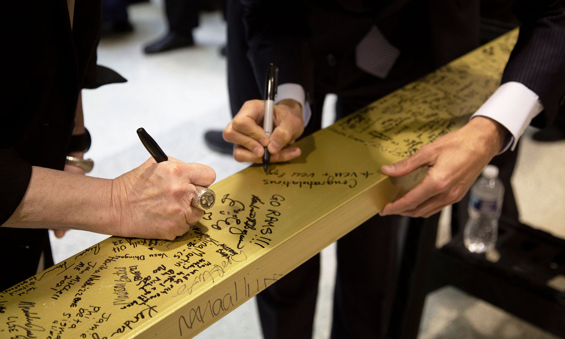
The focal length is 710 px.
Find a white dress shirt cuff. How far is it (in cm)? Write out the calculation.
Position in the image: (512, 109)
Opposite edges: (499, 153), (524, 85)
Size in pixels = √((524 - 499)² + (153 - 85)²) = 72 px
Real size ≈ 10.6 cm
Depth = focal length × real size / size in pixels = 710 × 10.6 / 72 = 104.5 cm
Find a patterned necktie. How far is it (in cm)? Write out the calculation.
Position in the image: (376, 54)
Opposite edges: (369, 30), (383, 78)
Size in pixels = √((383 - 369)² + (78 - 30)²) = 50 px
Real size ≈ 8.5 cm
Depth = focal length × real size / size in pixels = 710 × 8.5 / 50 = 120.7 cm
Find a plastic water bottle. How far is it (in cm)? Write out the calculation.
Position in the image: (483, 211)
Opposite edges: (477, 252), (491, 165)
Size in pixels = √((491 - 477)² + (252 - 165)²) = 88 px
Real size ≈ 19.9 cm
Depth = focal length × real size / size in pixels = 710 × 19.9 / 88 = 160.6 cm
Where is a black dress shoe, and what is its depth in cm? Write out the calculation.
Position in the image: (169, 43)
Opposite edges: (143, 49), (193, 38)
Size in pixels = √((193 - 143)² + (49 - 38)²) = 51 px
Real size ≈ 22.0 cm
Depth = focal length × real size / size in pixels = 710 × 22.0 / 51 = 306.3 cm
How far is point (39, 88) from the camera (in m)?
0.856
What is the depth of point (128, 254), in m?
0.851
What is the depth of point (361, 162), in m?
1.009
